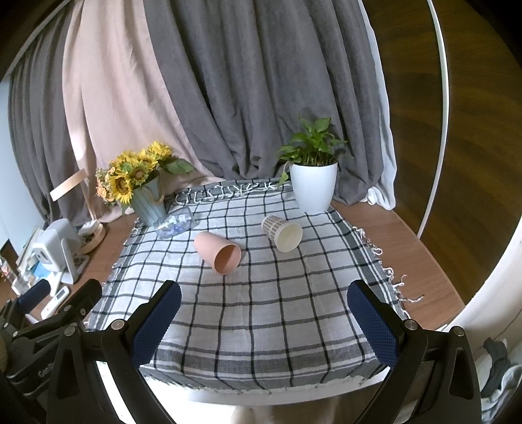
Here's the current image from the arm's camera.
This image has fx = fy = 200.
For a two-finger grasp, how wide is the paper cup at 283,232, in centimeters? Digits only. 6.6
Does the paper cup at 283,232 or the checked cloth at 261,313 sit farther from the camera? paper cup
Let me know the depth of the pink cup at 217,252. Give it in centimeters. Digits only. 39.7
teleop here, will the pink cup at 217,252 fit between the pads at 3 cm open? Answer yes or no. No.
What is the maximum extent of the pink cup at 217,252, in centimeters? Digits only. 11.8
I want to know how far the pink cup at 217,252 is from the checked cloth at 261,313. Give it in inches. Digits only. 5.8
